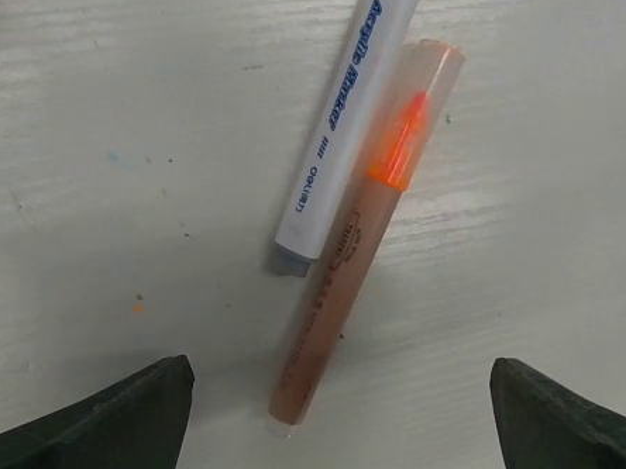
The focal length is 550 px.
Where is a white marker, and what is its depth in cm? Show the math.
Position in the image: (344, 117)
Endpoints: (325, 105), (370, 122)
Apparent size = √((370 − 325)² + (122 − 105)²) = 48 px
Physical size ≈ 1.2 cm
Depth = focal length × physical size / apparent size = 550 × 1.2 / 48 = 13.8 cm
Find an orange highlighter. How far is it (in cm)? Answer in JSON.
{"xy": [358, 238], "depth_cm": 15.3}
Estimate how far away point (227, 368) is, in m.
0.161
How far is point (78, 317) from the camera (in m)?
0.141
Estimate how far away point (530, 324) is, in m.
0.196
